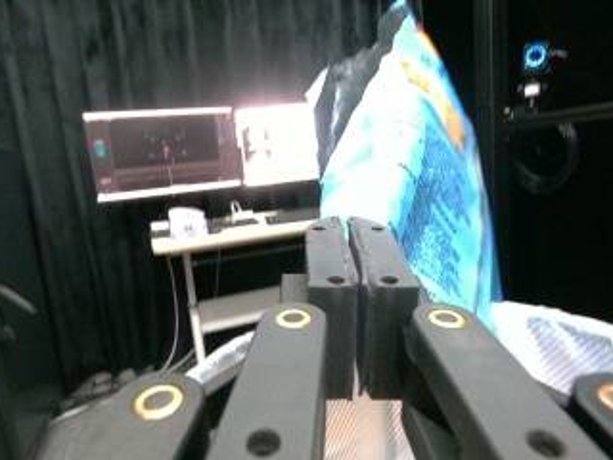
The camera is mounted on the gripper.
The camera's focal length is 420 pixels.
Question: How far back from the lens is the spot at (263, 179)?
a: 0.92 m
b: 0.23 m
c: 1.83 m
d: 0.46 m
Answer: c

Question: Find the distance between the spot at (560, 66) and the camera.
a: 1.91 m
b: 1.24 m
c: 0.81 m
Answer: b

Question: Can you tell me whether the liner at (587, 353) or the spot at (575, 52) is closer to the camera?
a: the liner at (587, 353)
b: the spot at (575, 52)
Answer: a

Question: How far does the spot at (71, 50) lie from the point of view of this shot?
a: 1.68 m
b: 3.54 m
Answer: a

Question: What's the distance to the spot at (577, 267) from the camera position?
a: 1.30 m
b: 0.81 m
Answer: a

Question: At what distance from the camera does the spot at (202, 33) appear?
a: 1.87 m
b: 0.50 m
c: 0.97 m
Answer: a

Question: Is the spot at (305, 167) nearer than 1 m to the camera or not?
a: No
b: Yes
Answer: a

Question: How long would a straight line from the liner at (587, 353) to the spot at (305, 167) be?
a: 1.03 m
b: 0.63 m
c: 0.38 m
d: 1.68 m
Answer: d

